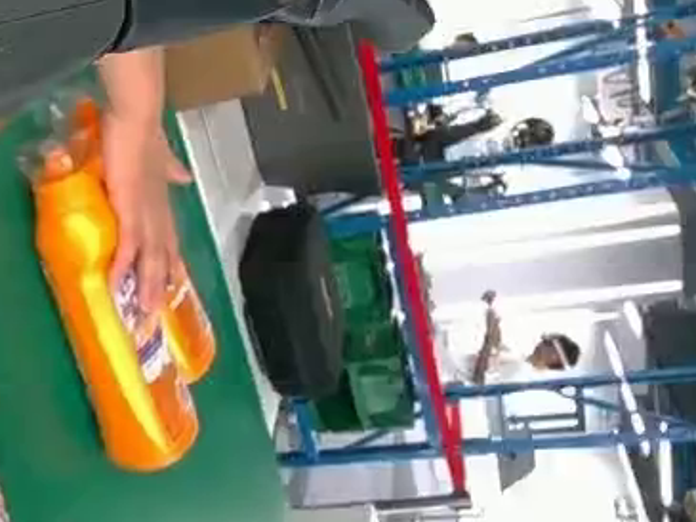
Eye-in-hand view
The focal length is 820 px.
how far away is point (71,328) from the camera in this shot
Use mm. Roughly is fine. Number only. 654
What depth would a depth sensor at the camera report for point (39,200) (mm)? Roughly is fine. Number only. 624
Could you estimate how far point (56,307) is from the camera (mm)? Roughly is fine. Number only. 666
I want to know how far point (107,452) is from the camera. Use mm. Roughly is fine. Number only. 725
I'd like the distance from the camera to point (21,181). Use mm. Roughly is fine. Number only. 630
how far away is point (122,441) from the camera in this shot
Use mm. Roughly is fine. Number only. 697
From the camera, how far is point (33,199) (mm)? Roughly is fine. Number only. 644
